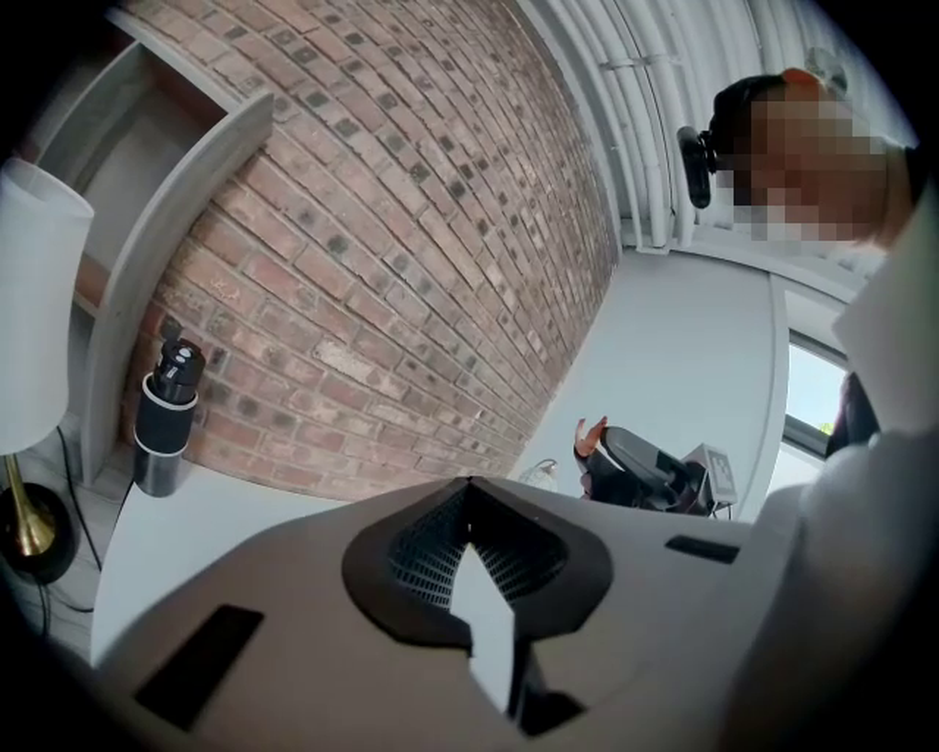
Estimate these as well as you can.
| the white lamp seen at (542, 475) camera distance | 25.2 inches. |
